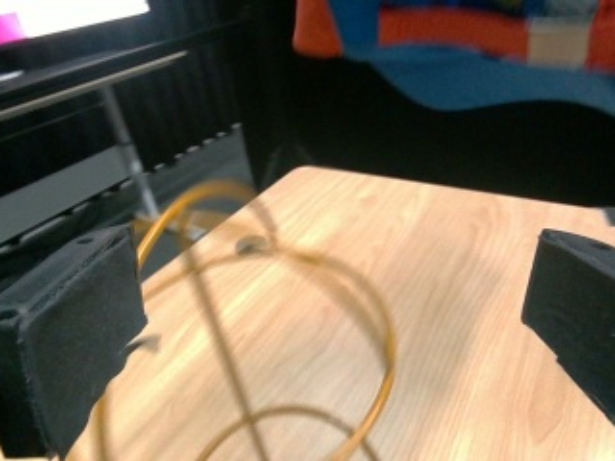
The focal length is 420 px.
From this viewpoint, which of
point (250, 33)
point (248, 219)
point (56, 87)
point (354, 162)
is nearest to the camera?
point (248, 219)

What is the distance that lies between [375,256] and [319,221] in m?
0.123

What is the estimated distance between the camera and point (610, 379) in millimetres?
65

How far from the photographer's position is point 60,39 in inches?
72.67

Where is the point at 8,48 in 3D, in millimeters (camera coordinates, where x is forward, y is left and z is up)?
(1701, 1257, 764)

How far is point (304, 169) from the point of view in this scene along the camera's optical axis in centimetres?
79.5

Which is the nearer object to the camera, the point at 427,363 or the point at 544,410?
the point at 544,410

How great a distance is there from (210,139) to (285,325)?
250.0 cm

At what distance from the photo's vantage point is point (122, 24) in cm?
205.9

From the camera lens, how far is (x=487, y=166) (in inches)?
49.22

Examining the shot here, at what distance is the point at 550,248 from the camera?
7.6 centimetres

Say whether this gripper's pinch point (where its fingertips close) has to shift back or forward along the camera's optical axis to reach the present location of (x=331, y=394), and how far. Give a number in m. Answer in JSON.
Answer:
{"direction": "forward", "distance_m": 0.266}

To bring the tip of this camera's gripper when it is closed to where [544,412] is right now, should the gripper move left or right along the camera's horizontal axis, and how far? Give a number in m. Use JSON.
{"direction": "right", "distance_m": 0.186}

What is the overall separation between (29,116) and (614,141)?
2080 mm

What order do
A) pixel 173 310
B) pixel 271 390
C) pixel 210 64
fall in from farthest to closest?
pixel 210 64 > pixel 173 310 > pixel 271 390

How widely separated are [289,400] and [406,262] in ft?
0.763

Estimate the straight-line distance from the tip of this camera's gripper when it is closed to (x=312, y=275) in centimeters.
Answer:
41.7

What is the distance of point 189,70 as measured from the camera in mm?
2491

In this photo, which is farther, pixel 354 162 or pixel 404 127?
pixel 354 162

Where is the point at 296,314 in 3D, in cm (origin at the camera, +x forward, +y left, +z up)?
(47.4, 1.2, -9.5)

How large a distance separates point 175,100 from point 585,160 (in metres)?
2.135

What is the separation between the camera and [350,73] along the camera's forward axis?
1.450 meters

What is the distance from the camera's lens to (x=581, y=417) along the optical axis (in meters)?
0.334

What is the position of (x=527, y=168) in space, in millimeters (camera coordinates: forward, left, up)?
(1159, -602, 171)

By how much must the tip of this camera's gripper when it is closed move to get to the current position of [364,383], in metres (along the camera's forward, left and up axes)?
(0.272, -0.046, -0.133)

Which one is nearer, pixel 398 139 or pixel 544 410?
pixel 544 410

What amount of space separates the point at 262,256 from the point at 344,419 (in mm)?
271
